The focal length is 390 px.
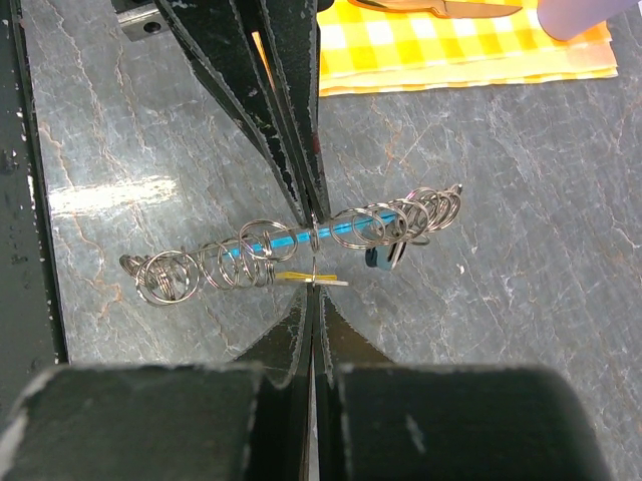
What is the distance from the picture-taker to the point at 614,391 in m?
0.424

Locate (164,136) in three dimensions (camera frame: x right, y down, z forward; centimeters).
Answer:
(-13.0, -8.8, 32.8)

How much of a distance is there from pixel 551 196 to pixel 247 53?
43.1 cm

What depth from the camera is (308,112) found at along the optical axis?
115mm

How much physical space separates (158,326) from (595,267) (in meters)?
0.458

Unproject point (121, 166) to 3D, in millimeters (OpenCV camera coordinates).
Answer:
(-160, -61, 316)

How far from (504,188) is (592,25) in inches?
8.30

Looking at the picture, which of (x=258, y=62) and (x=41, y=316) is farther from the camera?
(x=41, y=316)

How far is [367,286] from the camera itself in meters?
0.361

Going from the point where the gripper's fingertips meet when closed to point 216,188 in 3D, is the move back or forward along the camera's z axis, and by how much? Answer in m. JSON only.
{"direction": "forward", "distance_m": 0.185}

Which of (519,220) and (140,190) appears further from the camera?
(519,220)

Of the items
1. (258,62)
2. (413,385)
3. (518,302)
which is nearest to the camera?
(413,385)

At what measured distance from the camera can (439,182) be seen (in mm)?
395

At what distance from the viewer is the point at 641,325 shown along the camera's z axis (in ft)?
1.462

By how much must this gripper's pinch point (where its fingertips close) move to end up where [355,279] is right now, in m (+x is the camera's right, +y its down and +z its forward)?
(0.035, 0.014, 0.210)

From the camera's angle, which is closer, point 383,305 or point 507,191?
point 383,305

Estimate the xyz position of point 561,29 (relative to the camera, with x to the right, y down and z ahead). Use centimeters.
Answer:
(27.6, -24.2, 44.2)

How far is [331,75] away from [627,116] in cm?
38.5

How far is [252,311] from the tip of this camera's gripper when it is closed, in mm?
193

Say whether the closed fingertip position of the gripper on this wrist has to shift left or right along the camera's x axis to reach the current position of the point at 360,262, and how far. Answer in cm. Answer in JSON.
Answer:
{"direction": "right", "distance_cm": 4.0}

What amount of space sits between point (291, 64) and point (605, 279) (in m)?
0.479

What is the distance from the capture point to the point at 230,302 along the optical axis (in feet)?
1.071

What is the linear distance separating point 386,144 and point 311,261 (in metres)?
0.138

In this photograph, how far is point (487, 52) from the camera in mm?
424

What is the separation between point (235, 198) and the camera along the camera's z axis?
33.7 centimetres

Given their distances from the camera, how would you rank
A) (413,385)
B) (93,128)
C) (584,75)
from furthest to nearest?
(584,75) → (93,128) → (413,385)

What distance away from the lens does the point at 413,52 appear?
15.66 inches
